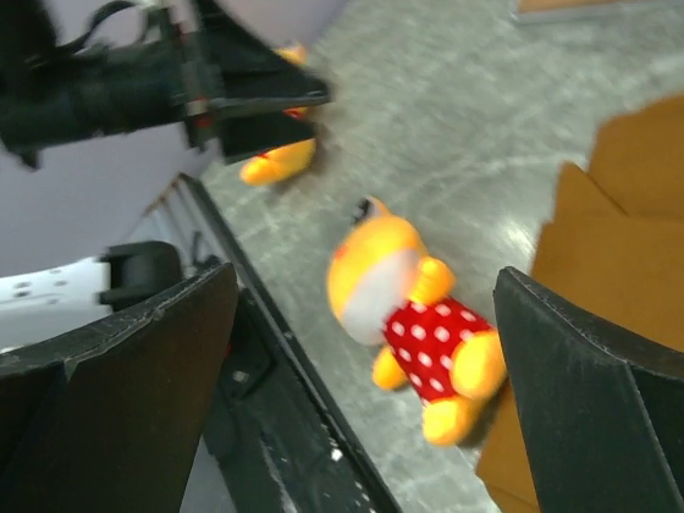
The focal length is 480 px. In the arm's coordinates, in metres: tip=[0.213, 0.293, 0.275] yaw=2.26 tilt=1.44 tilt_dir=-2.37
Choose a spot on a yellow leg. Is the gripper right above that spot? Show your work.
Yellow leg: at (476, 360)
Spot straight below the gripper: (570, 403)
Error right in the picture ≈ -0.038 m
Error up in the picture ≈ 0.018 m
Picture right, in the arm's axes = (cos(yaw), sin(yaw)) = (cos(2.26), sin(2.26)) = (-0.636, 0.772)
Picture up, in the arm's axes = (-sin(yaw), cos(yaw)) = (-0.772, -0.636)
Move = error right × picture right + error up × picture up = -0.038 × (-0.636, 0.772) + 0.018 × (-0.772, -0.636) = (0.010, -0.041) m
Goal = tip + move = (0.213, 0.293) + (0.010, -0.041) = (0.223, 0.252) m
Distance to move = √(0.010² + (-0.041)²) = 0.042 m
Lined up (within 0.02 m)? 0.042 ≥ 0.02, so no
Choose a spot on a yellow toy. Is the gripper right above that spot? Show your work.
Yellow toy: at (387, 290)
Spot straight below the gripper: (570, 403)
Error right in the picture ≈ -0.104 m
Error up in the picture ≈ 0.082 m
Picture right, in the arm's axes = (cos(yaw), sin(yaw)) = (cos(2.26), sin(2.26)) = (-0.636, 0.772)
Picture up, in the arm's axes = (-sin(yaw), cos(yaw)) = (-0.772, -0.636)
Move = error right × picture right + error up × picture up = -0.104 × (-0.636, 0.772) + 0.082 × (-0.772, -0.636) = (0.003, -0.132) m
Goal = tip + move = (0.213, 0.293) + (0.003, -0.132) = (0.216, 0.161) m
Distance to move = √(0.003² + (-0.132)²) = 0.132 m
Lined up (within 0.02 m)? 0.132 ≥ 0.02, so no
